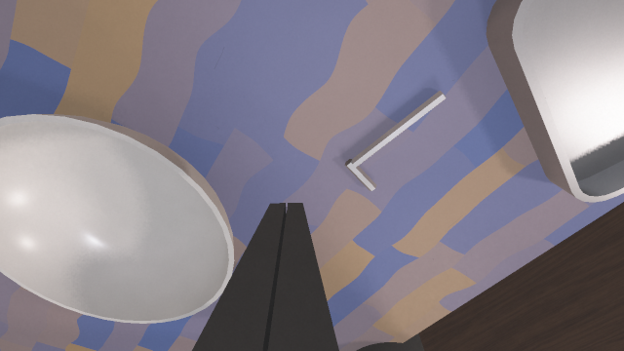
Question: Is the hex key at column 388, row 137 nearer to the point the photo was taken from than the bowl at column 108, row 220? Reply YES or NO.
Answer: YES

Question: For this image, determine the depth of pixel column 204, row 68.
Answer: 142 millimeters

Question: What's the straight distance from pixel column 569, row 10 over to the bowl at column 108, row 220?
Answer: 296 millimeters

